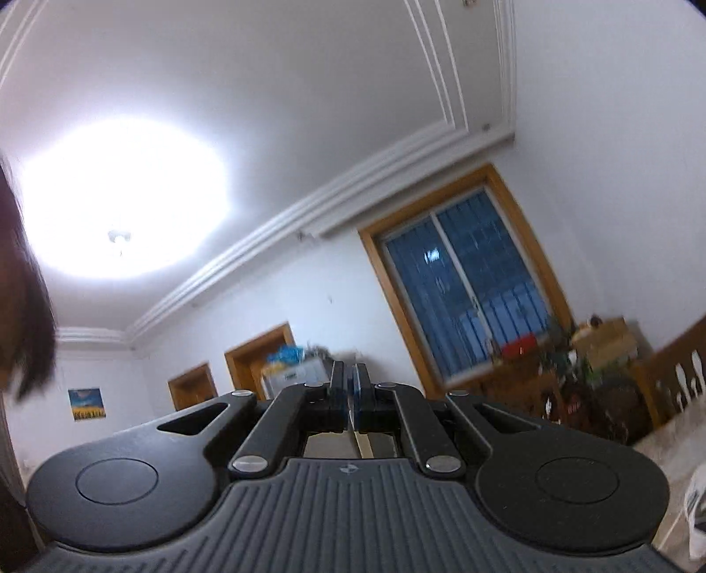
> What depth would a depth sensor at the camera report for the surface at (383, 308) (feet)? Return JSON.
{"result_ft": 8.8}
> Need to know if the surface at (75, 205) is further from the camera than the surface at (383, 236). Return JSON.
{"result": false}
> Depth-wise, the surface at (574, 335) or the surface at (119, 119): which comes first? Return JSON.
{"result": "surface at (119, 119)"}
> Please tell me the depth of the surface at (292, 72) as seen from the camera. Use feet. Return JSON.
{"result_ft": 4.7}
